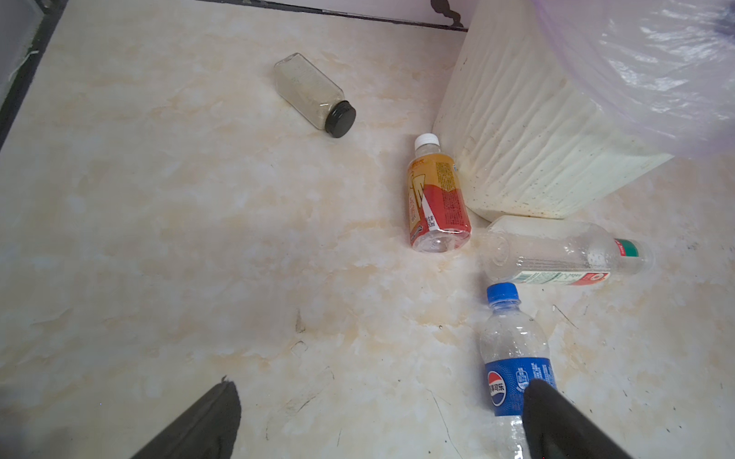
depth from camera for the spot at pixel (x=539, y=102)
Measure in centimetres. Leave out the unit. 24.0
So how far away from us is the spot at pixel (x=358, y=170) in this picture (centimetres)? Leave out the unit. 37.5
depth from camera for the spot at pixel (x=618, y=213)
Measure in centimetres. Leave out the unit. 41.3
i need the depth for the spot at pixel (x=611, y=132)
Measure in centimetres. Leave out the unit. 21.9
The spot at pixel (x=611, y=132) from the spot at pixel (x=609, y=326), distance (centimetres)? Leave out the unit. 23.1
